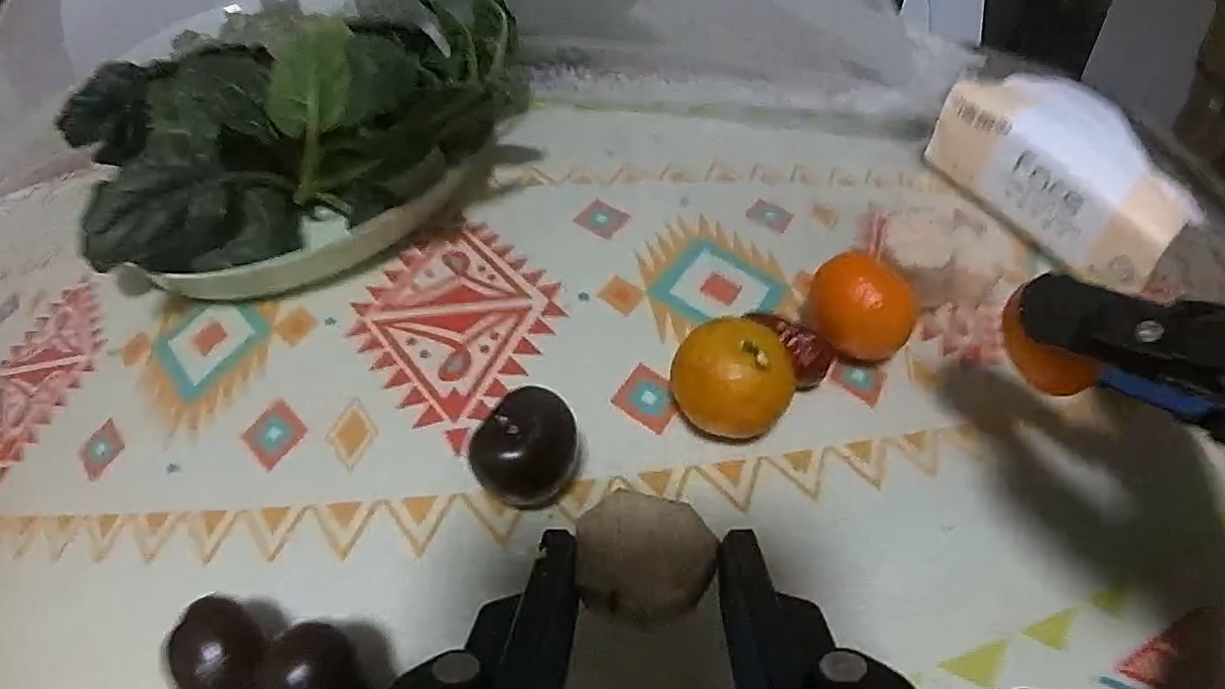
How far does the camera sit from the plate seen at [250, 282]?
Approximately 18 cm.

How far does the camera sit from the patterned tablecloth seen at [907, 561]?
Approximately 16 cm.

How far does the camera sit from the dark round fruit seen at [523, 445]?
Approximately 14 cm.

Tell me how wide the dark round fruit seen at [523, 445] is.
Approximately 3 cm.

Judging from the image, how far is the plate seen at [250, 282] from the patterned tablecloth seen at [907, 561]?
Approximately 23 cm.

